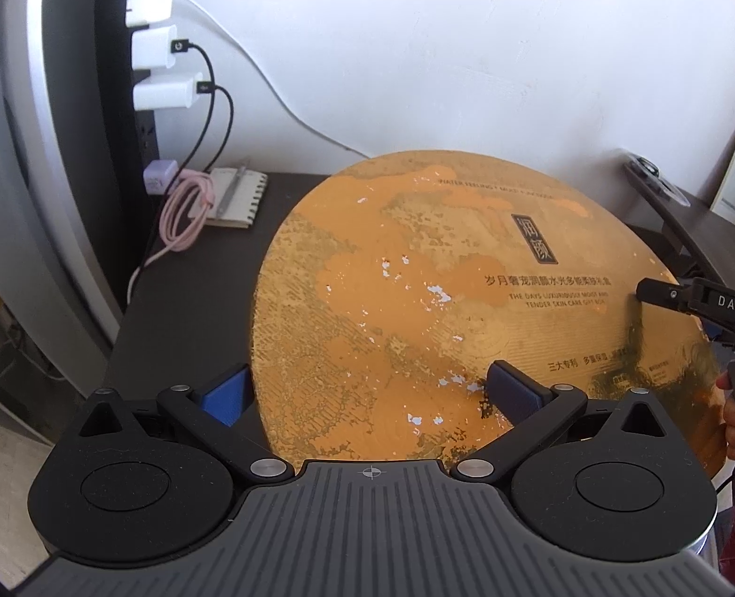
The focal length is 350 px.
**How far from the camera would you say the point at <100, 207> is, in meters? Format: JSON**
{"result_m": 0.280}

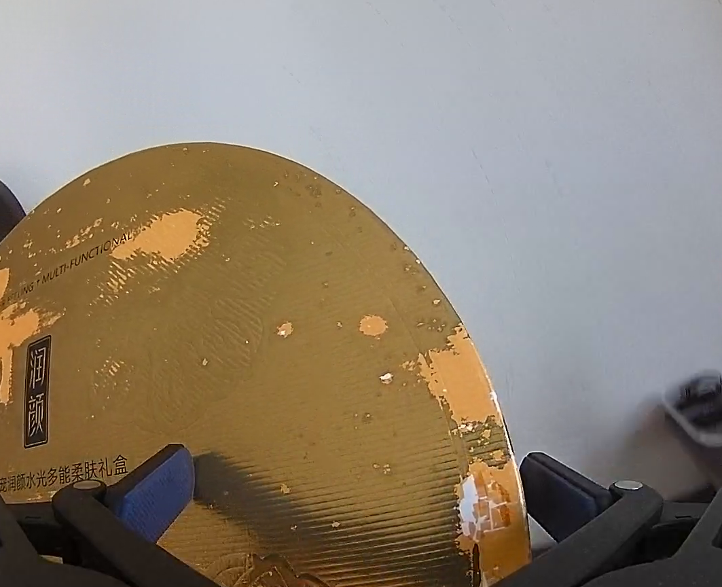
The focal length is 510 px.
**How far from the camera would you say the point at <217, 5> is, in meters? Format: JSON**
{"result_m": 0.489}

